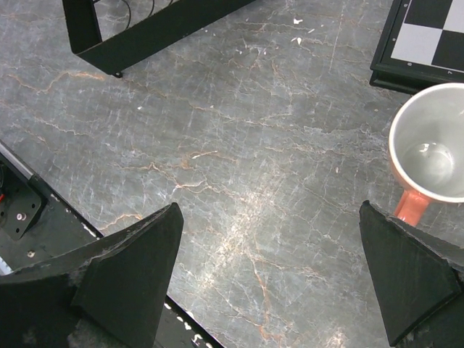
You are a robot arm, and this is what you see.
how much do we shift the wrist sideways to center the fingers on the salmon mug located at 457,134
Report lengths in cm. Looks like 15.9 cm to the right.
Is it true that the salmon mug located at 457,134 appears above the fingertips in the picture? Yep.
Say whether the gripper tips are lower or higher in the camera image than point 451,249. In the camera image, the gripper tips appear higher than point 451,249.
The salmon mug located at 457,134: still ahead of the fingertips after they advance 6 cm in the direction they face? yep
